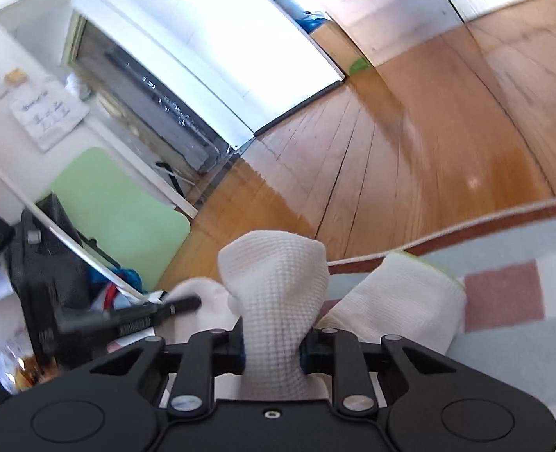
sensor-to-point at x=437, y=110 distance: 429 mm.
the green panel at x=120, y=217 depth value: 949 mm.
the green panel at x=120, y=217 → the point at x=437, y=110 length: 1020 mm.
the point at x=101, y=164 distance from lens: 934 mm.
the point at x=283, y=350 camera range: 93 mm.
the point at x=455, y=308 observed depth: 175 mm.
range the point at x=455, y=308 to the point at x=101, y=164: 1143 mm.
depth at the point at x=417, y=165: 372 mm.
